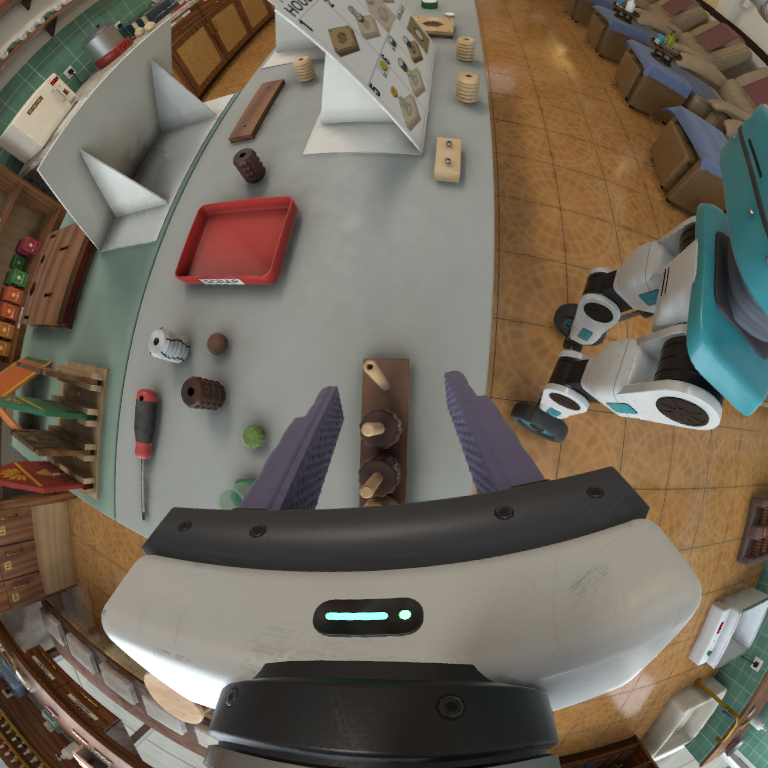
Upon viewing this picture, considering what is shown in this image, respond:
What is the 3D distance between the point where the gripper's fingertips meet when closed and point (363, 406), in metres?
0.16

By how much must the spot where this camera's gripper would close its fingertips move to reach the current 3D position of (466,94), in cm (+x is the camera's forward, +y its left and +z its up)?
(19.1, -13.6, 50.5)

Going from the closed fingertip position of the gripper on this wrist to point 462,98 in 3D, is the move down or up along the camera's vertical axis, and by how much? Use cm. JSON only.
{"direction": "up", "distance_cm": 50.8}

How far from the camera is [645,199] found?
116.9cm

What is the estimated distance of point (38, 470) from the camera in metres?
0.33

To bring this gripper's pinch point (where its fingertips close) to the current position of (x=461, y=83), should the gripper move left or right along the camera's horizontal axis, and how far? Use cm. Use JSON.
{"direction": "right", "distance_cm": 12.5}

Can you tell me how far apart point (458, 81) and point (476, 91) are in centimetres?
3.7

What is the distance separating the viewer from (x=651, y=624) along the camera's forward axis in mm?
31

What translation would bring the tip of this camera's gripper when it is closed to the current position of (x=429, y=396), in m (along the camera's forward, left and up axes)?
(0.161, -0.046, -0.006)

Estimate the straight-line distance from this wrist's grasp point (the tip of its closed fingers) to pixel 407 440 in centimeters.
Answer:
15.5

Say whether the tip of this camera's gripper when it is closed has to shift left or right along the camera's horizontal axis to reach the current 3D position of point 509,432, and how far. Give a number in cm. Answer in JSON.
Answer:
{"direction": "right", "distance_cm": 4.3}

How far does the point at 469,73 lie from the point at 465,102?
5.9cm

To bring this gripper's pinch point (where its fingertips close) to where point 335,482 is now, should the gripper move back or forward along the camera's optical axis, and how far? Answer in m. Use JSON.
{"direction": "forward", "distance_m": 0.160}

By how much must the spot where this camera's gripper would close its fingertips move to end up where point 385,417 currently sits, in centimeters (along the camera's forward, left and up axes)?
(9.2, 0.4, -2.3)

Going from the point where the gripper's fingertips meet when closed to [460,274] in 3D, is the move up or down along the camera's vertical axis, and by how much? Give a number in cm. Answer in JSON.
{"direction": "up", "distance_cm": 14.3}

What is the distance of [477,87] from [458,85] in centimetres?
3.3

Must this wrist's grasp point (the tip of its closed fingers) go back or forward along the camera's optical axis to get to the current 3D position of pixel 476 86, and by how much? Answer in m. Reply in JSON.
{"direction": "forward", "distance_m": 0.172}

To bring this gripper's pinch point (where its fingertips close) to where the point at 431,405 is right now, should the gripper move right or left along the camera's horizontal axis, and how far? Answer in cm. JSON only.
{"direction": "right", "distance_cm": 4.8}

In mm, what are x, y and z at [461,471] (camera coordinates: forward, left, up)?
(355, -87, -99)

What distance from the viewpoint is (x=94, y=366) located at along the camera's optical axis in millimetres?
432
